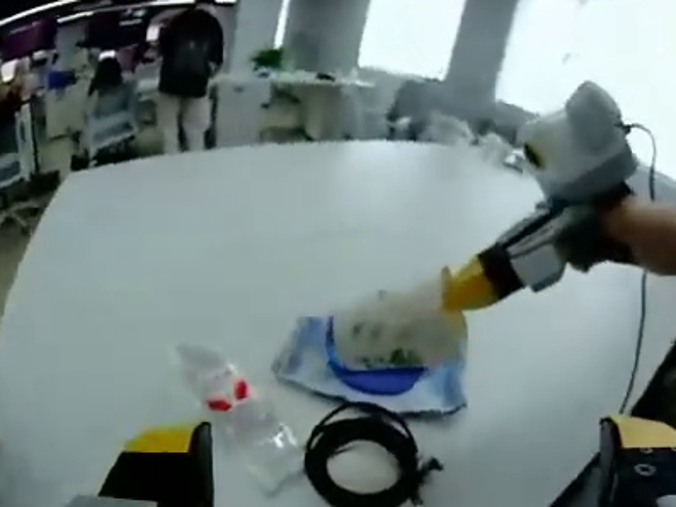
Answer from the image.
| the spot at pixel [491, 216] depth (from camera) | 86.6 centimetres. |
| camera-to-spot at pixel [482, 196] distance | 98.9 centimetres. |
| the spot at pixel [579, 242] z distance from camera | 20.1 centimetres. |
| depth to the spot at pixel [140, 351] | 40.2 centimetres. |
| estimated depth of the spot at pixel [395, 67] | 372.8 centimetres. |
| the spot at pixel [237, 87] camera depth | 286.0 centimetres. |
